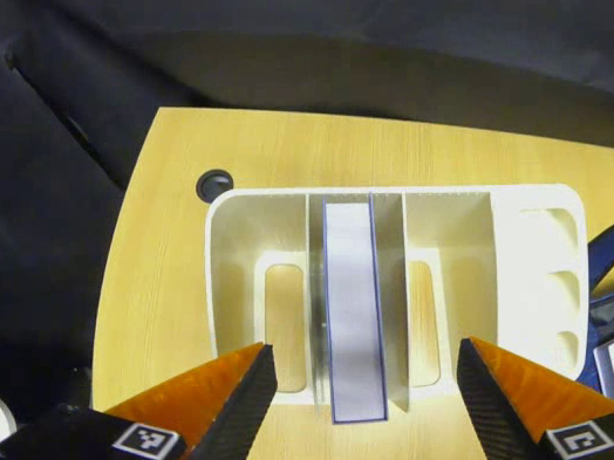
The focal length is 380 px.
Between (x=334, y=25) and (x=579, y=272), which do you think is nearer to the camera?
(x=579, y=272)

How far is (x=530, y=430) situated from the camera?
0.235 feet

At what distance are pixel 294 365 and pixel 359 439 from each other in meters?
0.13

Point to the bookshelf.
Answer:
(395,289)

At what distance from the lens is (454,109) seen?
0.46 m

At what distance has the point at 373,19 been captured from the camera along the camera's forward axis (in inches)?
13.04

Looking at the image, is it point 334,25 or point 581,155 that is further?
point 581,155

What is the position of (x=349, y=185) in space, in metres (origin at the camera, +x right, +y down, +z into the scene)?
(0.055, -0.065, 0.475)

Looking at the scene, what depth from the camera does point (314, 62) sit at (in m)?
0.41

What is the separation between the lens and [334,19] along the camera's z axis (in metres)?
0.34

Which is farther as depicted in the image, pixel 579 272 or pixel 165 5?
pixel 165 5

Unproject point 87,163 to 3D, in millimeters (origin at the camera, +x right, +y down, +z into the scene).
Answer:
(-418, -126, 598)

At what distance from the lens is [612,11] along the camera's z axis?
0.23m

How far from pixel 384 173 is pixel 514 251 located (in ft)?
0.80

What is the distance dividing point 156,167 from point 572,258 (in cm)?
51.2

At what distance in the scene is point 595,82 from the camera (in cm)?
33.4

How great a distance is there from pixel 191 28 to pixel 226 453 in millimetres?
457

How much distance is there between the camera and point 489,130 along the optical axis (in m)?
0.51
